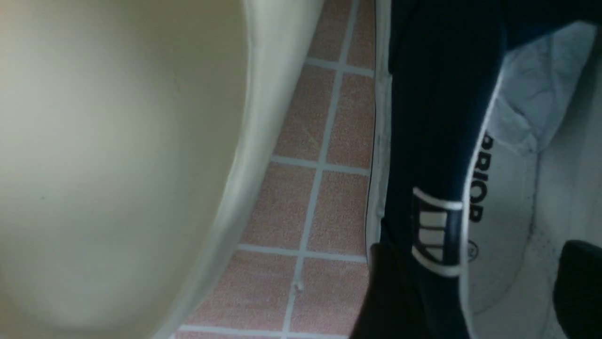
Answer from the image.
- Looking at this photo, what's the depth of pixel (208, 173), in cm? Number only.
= 14.6
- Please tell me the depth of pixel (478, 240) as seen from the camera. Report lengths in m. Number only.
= 0.186
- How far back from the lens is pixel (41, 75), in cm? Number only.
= 13.3
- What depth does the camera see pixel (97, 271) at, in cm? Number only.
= 15.8
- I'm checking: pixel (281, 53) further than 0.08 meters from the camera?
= yes
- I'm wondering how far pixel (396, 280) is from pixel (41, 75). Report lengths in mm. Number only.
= 122
